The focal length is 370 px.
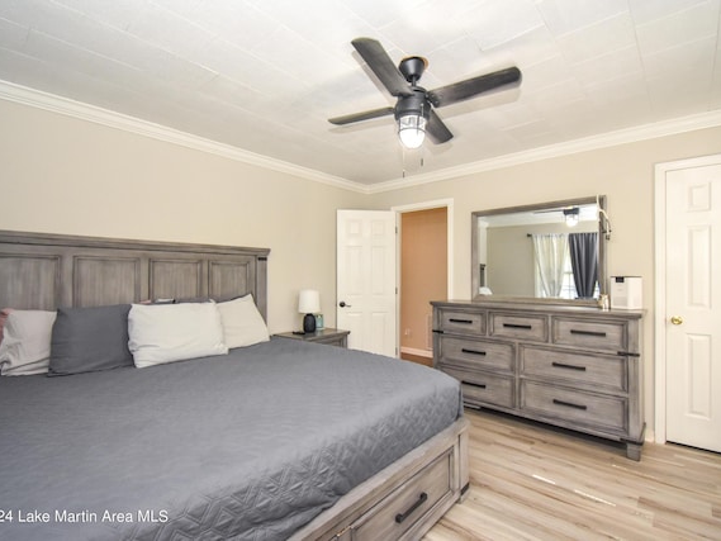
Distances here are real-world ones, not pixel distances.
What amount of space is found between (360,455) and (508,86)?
66.4 inches

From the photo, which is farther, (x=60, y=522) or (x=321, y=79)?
(x=321, y=79)

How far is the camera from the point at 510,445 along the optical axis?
279 centimetres

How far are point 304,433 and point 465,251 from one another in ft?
10.1

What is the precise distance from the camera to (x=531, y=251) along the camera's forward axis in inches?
139

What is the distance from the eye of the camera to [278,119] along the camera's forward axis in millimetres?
2826

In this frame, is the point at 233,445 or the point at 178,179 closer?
the point at 233,445

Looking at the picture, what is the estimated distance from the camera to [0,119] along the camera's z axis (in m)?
2.37

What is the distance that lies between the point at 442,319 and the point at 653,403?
5.84 ft

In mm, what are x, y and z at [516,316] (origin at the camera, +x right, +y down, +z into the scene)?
(1343, 392, 3112)

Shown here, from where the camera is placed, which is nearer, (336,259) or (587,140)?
(587,140)

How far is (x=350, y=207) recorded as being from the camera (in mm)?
4714

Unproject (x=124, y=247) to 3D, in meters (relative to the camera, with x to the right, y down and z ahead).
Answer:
(-1.75, -0.17, 2.79)

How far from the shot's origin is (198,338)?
8.09ft

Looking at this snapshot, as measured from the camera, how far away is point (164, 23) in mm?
1783

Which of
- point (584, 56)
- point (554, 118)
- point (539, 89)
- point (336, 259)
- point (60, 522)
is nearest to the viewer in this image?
point (60, 522)

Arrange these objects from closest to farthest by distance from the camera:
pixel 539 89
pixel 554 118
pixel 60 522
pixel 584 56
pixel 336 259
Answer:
pixel 60 522
pixel 584 56
pixel 539 89
pixel 554 118
pixel 336 259

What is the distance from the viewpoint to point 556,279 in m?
3.35

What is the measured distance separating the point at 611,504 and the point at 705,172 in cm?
243

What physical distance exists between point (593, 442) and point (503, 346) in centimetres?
96

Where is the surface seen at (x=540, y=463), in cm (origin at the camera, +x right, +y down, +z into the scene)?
(126, 135, 252)

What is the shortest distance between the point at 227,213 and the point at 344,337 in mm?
1660

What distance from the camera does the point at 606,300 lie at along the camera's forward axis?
9.84ft
